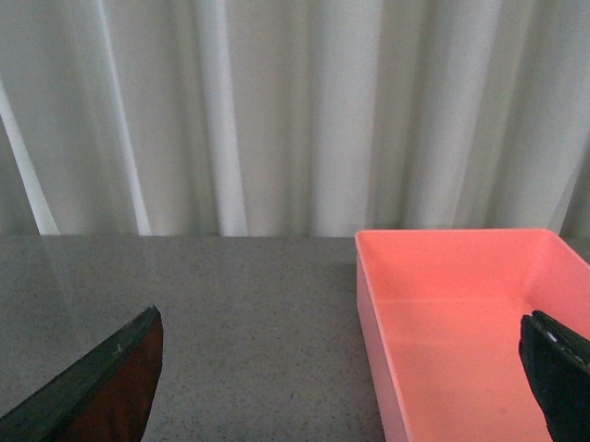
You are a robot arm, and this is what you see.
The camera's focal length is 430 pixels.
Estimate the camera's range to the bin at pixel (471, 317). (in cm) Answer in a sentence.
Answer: In camera coordinates, the bin at pixel (471, 317) has a depth of 54.0 centimeters.
